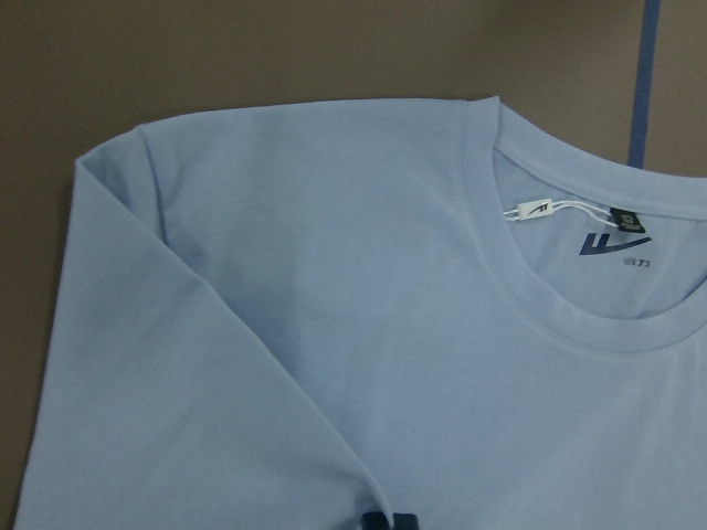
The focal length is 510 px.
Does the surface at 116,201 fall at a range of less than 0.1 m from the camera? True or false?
false
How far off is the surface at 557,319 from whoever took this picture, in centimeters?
It's roughly 25.3 cm from the lens.
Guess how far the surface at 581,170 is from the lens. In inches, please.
The camera is 10.5 in from the surface at 581,170.
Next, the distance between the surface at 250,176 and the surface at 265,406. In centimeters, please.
Estimated: 9.8 cm.
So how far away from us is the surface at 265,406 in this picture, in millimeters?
Around 199 mm.
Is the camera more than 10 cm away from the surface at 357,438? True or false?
true
